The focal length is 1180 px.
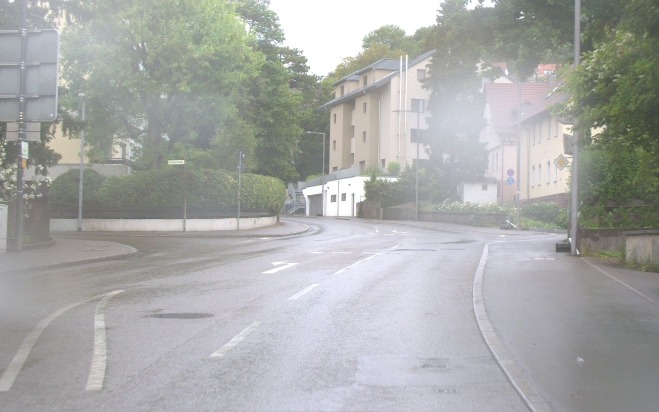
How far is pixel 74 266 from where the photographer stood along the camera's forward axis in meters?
24.2

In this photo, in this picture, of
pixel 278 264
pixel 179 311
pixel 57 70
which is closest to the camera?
pixel 179 311

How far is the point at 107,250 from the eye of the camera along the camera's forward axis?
2833 cm

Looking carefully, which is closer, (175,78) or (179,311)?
(179,311)

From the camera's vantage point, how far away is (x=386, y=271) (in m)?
23.1

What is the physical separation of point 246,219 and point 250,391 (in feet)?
128

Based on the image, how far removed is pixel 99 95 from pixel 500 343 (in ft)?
118

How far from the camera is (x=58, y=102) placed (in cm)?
2703

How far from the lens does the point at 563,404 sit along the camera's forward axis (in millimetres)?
8372

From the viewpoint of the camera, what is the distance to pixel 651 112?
12.0 metres

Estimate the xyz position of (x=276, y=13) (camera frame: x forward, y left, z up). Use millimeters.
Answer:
(75092, 3236, 11925)

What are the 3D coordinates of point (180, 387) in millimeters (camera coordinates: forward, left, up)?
(9080, 1131, -1426)

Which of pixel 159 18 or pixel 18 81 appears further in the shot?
pixel 159 18

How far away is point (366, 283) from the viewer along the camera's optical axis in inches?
785

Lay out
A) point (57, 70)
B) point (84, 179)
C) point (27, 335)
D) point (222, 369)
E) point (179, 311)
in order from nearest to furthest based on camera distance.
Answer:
1. point (222, 369)
2. point (27, 335)
3. point (179, 311)
4. point (57, 70)
5. point (84, 179)

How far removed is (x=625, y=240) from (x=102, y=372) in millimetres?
21759

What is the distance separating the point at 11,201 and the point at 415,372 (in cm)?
2254

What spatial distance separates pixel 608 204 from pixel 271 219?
2738cm

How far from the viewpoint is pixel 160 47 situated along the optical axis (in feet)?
150

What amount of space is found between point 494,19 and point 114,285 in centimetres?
2060

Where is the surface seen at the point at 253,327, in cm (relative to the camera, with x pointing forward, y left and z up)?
(1342, 84, -142)

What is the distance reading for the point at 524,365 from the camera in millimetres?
10133

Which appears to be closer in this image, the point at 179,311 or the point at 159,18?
the point at 179,311
